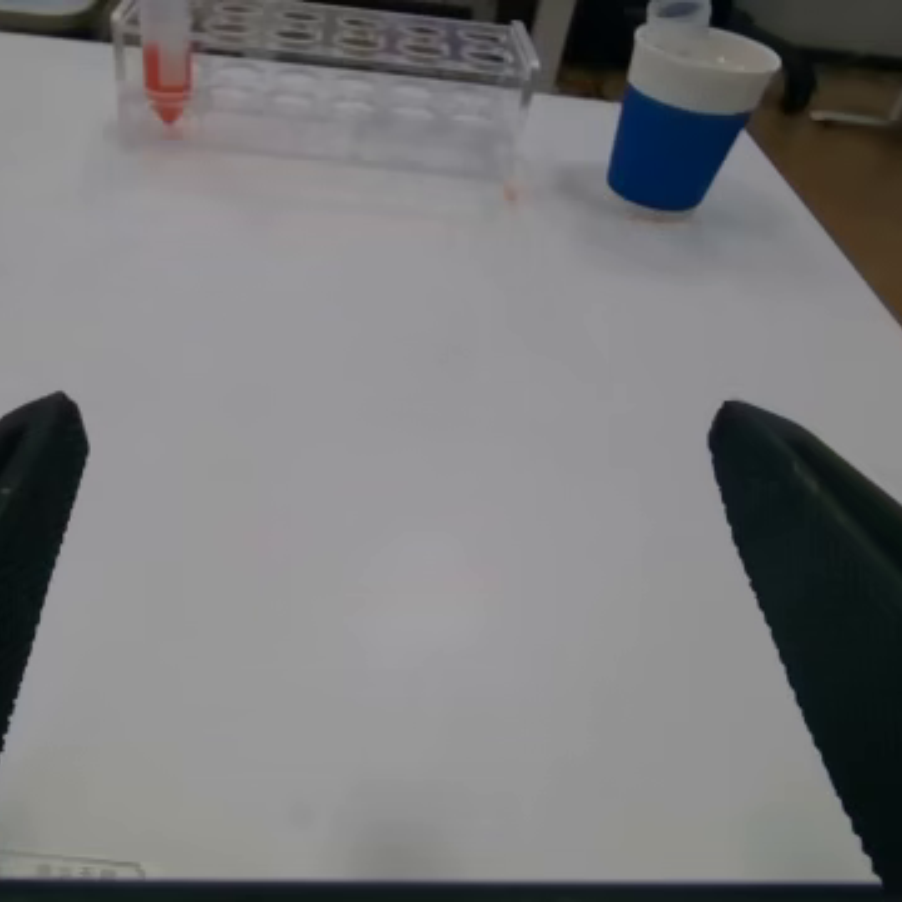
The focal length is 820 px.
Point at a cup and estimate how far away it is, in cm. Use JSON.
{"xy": [697, 76], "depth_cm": 42.9}
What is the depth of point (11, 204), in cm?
44.1
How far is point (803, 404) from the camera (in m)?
0.38
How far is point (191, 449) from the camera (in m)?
0.32
